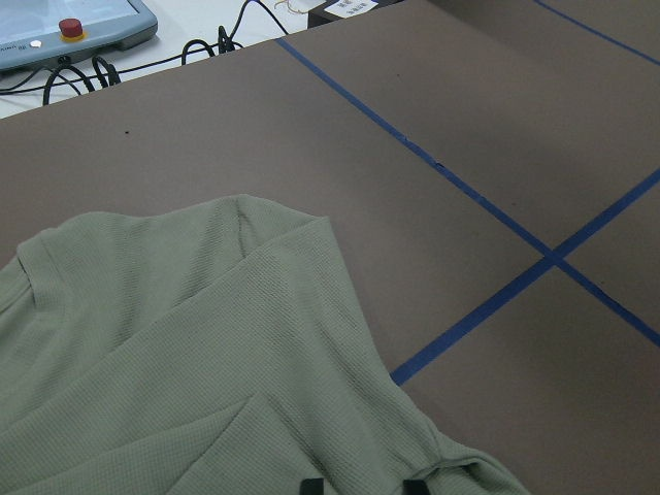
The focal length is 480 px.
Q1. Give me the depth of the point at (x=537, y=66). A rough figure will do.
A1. About 58 cm.

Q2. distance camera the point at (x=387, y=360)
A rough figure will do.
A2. About 31 cm.

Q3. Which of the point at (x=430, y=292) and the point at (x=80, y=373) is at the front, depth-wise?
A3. The point at (x=80, y=373).

